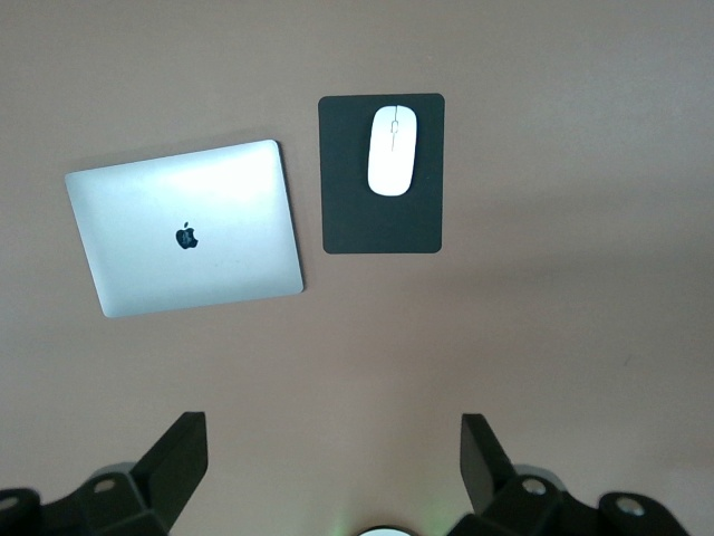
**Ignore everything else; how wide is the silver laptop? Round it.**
Approx. 21 cm.

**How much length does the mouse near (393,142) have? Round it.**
Approx. 11 cm.

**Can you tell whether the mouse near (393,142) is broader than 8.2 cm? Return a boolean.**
False

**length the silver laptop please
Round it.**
Approx. 30 cm.

